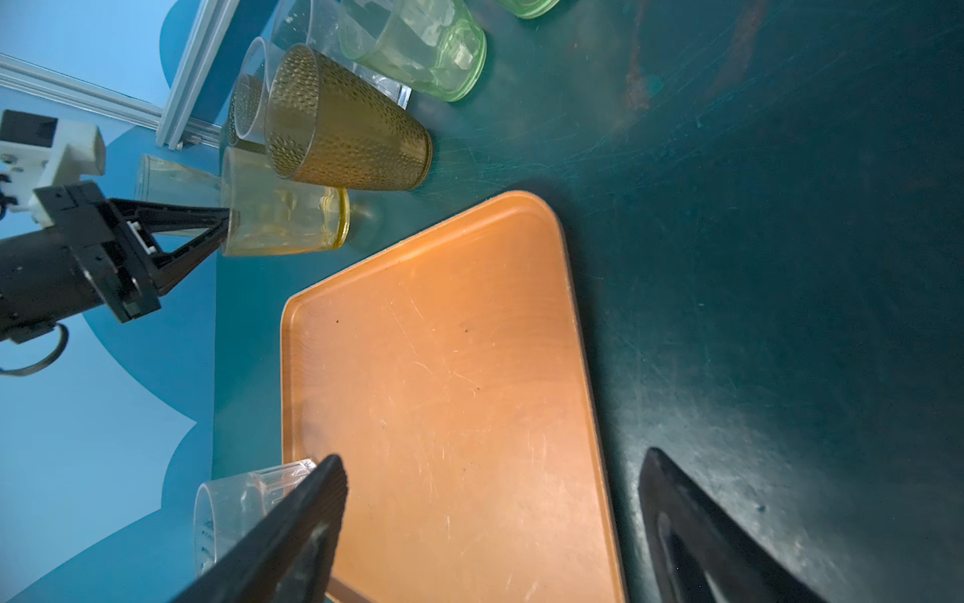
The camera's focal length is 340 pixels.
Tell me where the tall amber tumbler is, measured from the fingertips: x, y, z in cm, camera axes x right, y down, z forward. -8.5, -12.9, 11.2
